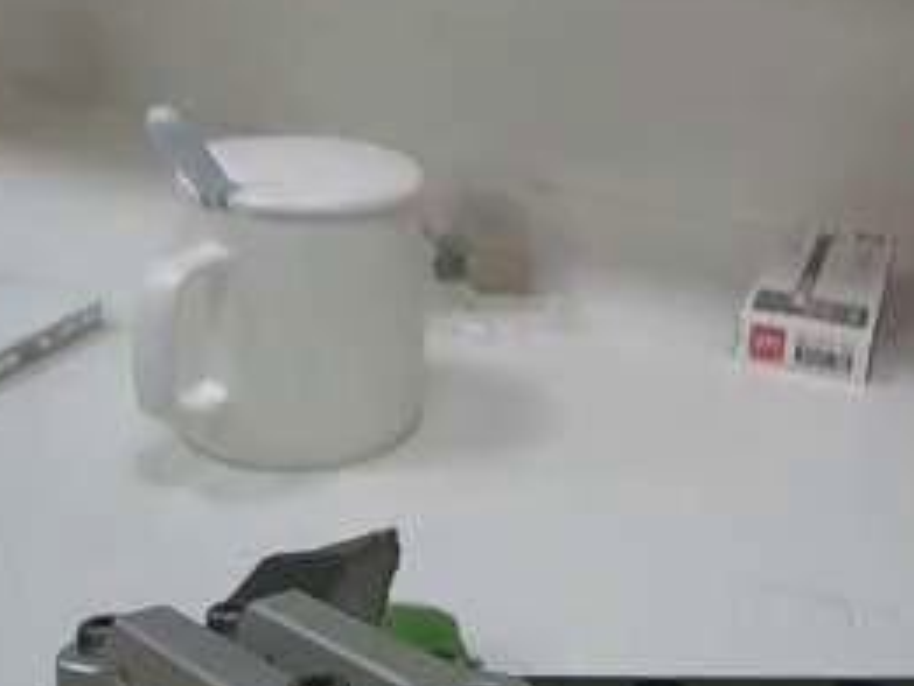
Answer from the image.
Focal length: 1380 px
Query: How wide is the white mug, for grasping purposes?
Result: 99 mm
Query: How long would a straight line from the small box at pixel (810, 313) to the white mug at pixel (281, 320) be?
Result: 236 mm
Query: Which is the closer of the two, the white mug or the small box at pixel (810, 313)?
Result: The white mug
